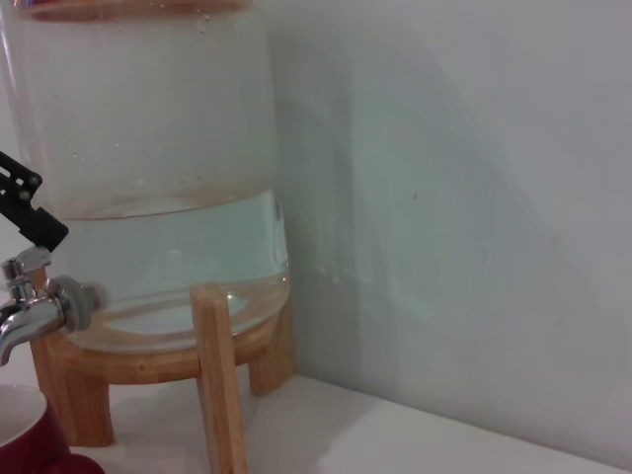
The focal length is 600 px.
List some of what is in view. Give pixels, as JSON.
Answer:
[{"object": "glass jar", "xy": [149, 168]}]

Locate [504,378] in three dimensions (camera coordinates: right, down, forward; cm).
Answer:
(12.8, 9.8, 42.6)

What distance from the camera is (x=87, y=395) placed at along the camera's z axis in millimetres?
427

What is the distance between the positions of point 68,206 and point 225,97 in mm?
107

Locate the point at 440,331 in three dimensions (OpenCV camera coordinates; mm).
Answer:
(87, 67, 443)

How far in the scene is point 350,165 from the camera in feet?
1.456

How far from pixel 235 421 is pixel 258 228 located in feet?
0.376

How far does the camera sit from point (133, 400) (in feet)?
1.696

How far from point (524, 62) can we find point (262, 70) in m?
0.156

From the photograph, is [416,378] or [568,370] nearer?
[568,370]

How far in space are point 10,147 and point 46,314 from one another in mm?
443

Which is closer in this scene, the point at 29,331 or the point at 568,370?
the point at 29,331

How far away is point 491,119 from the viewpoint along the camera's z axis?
377mm

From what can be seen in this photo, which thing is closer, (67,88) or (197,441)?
(67,88)

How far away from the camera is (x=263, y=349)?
357mm

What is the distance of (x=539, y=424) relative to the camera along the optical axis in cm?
42.1

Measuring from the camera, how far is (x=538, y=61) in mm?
353

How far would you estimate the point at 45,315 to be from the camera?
33.0cm
